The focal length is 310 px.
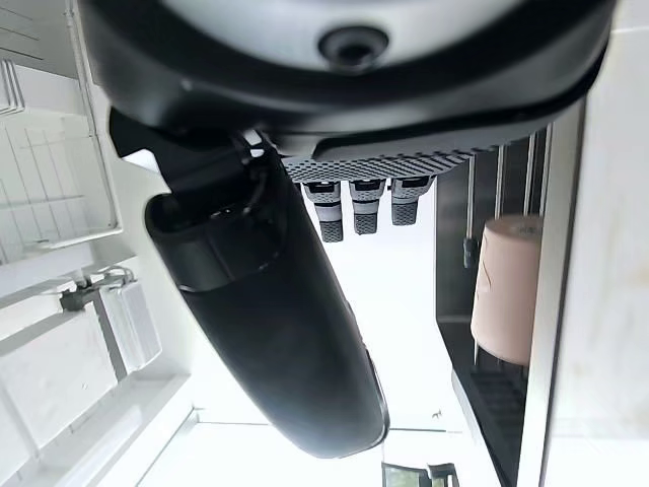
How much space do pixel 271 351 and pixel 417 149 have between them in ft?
0.170

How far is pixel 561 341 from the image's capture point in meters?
0.157

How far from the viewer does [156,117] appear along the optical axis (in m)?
0.050

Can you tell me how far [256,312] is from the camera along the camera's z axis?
62 millimetres

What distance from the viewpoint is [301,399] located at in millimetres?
75

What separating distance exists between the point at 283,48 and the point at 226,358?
6.0cm

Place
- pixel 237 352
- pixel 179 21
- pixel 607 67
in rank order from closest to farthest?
pixel 179 21
pixel 237 352
pixel 607 67

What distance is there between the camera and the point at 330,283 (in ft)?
0.220

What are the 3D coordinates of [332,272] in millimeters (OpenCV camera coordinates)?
(2, 4, 69)

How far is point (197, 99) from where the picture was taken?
0.047m

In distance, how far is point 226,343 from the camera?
65 mm

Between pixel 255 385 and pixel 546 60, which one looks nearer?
pixel 546 60

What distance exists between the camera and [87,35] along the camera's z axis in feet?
0.137

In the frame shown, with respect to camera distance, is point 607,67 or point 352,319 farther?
point 607,67

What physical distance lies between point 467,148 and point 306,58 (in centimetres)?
3.7

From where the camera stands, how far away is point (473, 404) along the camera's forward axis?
367 mm

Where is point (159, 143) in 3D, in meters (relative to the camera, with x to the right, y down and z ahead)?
(-0.028, -0.019, 0.053)

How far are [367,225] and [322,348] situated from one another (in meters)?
0.134

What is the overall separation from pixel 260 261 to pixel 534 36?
0.175 ft

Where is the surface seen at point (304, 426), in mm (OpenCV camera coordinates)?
(-5, 46, 81)

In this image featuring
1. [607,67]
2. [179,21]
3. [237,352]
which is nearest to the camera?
[179,21]
